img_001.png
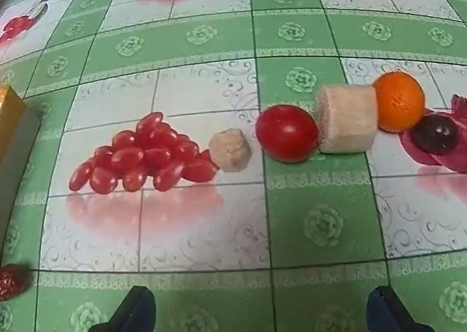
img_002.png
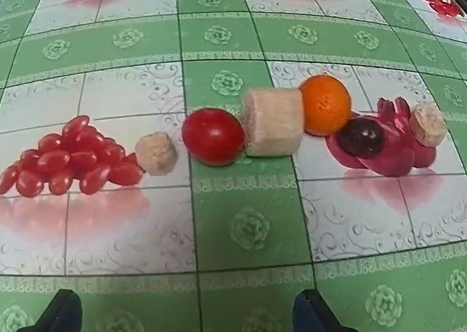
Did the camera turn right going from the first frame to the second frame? Yes.
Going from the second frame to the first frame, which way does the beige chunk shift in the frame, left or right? Right.
